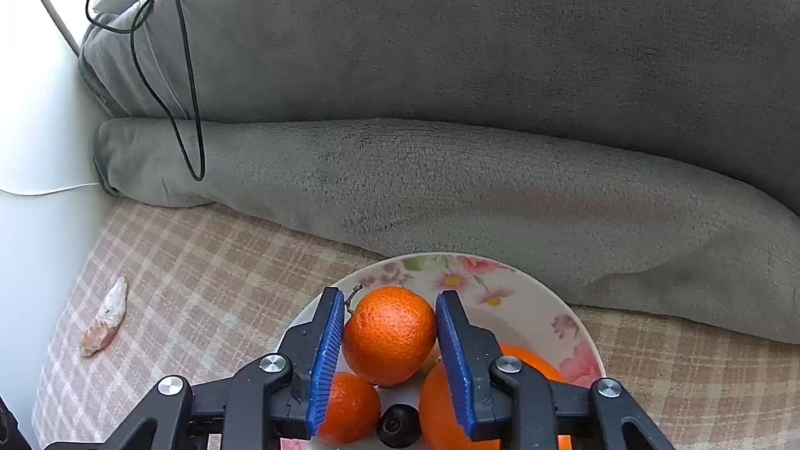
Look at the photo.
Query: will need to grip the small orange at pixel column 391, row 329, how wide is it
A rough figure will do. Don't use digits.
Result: twenty-nine millimetres
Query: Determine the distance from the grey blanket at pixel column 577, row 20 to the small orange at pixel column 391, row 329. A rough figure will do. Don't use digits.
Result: one hundred thirty-eight millimetres
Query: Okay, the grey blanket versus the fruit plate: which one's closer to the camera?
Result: the grey blanket
